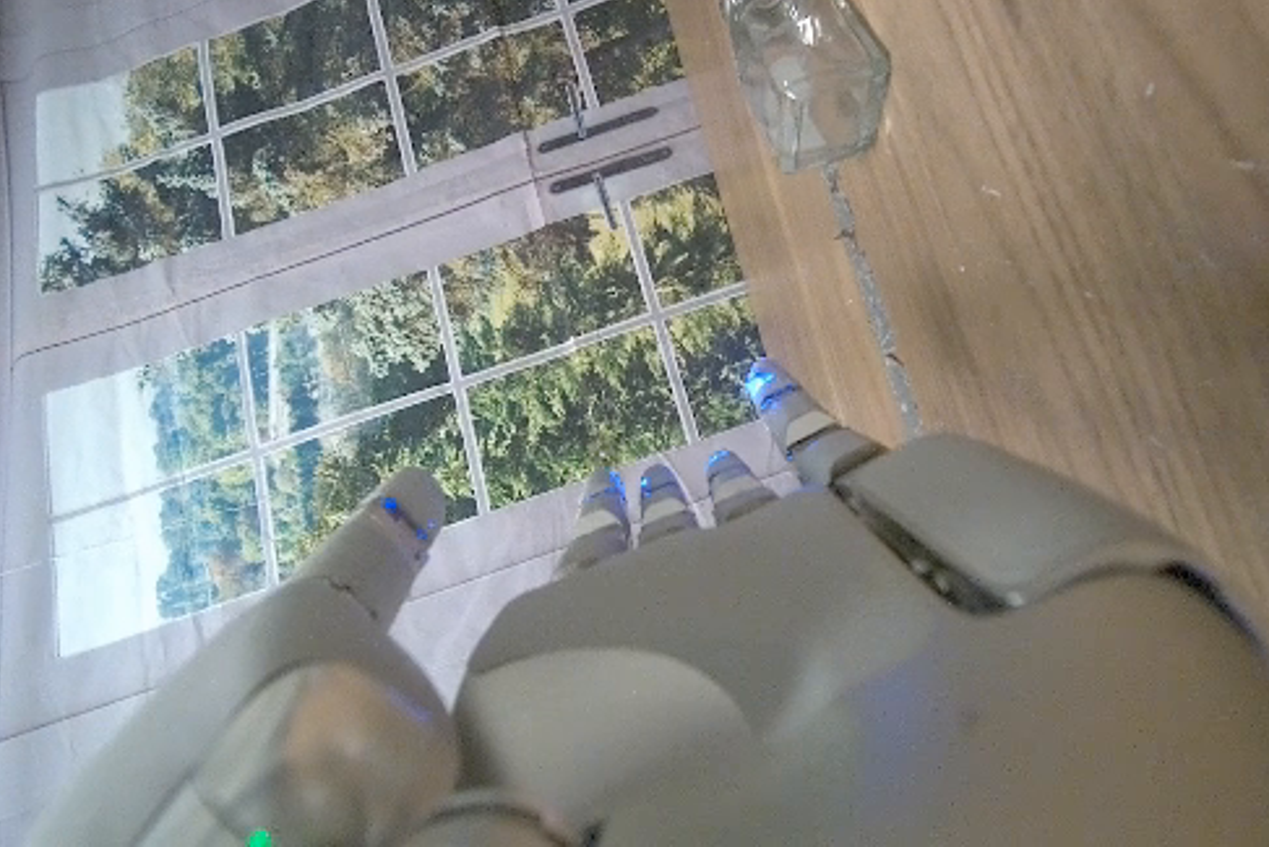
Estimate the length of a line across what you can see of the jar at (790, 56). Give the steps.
Actual size ≈ 5.1 cm
Edge pixels: (741, 80), (860, 23)
Size in the image = √((860 − 741)² + (80 − 23)²) = 132 px
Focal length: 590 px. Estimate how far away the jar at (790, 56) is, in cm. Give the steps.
Distance = focal length × actual size / size in the image = 590 × 5.1 / 132 = 22.8 cm
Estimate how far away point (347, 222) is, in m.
0.60
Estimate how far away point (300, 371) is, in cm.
57.1
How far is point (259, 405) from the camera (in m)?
0.56
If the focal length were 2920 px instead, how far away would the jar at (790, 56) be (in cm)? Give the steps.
Distance = focal length × actual size / size in the image = 2920 × 5.1 / 132 = 112.8 cm
